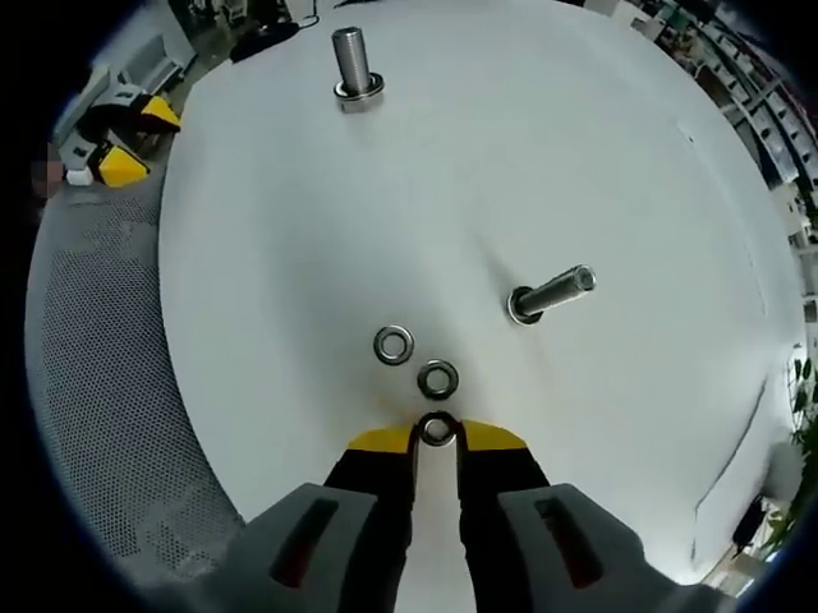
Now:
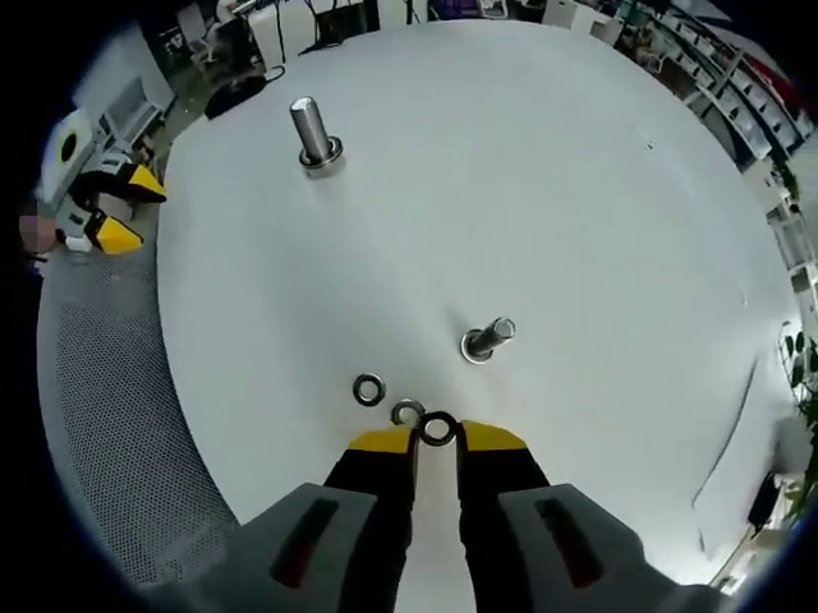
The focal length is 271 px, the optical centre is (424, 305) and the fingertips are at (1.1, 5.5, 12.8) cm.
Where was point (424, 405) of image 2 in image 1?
[456, 368]
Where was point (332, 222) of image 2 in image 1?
[366, 156]
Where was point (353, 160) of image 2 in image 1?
[392, 100]
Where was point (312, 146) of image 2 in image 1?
[351, 77]
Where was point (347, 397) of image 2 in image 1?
[365, 353]
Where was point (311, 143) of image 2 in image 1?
[350, 74]
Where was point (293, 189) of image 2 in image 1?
[324, 121]
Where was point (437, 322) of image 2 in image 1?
[477, 277]
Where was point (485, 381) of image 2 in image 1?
[526, 348]
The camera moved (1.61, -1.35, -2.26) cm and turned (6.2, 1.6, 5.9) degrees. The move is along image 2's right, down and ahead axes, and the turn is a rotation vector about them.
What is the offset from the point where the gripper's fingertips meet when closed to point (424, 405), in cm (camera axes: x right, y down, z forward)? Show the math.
Same point in image 1: (456, 368)
Lens distortion: small
With the camera's turn undone = (456, 368) rotated by (-6.2, -1.6, -5.9) degrees = (457, 396)
Disparity in x = 457 - 424 = 33 px
Pixels from centre = 457 - 424 = 33 px
Depth = (focal length * move right - pixels from centre * move ahead) / disparity = (271 * 1.61 - 33 * (-2.26)) / 33 = (436.31 - (-74.58)) / 33 = 510.89 / 33 = 15.5 cm
Right of the camera: about 0.0 cm
Down from the camera: about 6.0 cm
Offset = (right, down, depth) - fingertips = (0.0, 6.0, 15.5) - (1.1, 5.5, 12.8) = (-1.1, 0.5, 2.7) cm
Would closing now pinch that exact spot? no
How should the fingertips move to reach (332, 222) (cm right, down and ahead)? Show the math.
Same point in image 1: (366, 156)
Lens distortion: too large to triangulate
Depth by eye: about 18.1 cm
Right of the camera: about -6.6 cm
Down from the camera: about -6.0 cm
Offset = (right, down, depth) - fingertips = (-6.6, -6.0, 18.1) - (1.1, 5.5, 12.8) = (-7.7, -11.5, 5.3) cm
Would closing now pinch that exact spot? no
